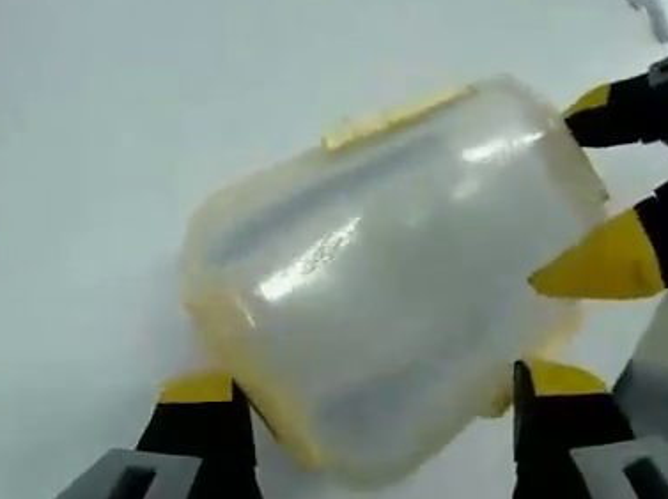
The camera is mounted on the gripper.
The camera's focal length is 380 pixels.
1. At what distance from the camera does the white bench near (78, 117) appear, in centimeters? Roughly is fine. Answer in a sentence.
The white bench near (78, 117) lies at roughly 16 cm from the camera.
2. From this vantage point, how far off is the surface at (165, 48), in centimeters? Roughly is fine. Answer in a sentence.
The camera sees the surface at (165, 48) at a depth of 18 cm.
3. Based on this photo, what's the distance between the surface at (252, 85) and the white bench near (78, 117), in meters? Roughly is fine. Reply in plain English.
Straight-line distance, the surface at (252, 85) to the white bench near (78, 117): 0.10 m.
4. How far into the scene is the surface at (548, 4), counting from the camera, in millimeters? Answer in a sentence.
The surface at (548, 4) has a depth from the camera of 299 mm.
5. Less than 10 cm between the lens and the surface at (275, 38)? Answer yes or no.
no
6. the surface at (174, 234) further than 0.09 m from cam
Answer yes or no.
yes
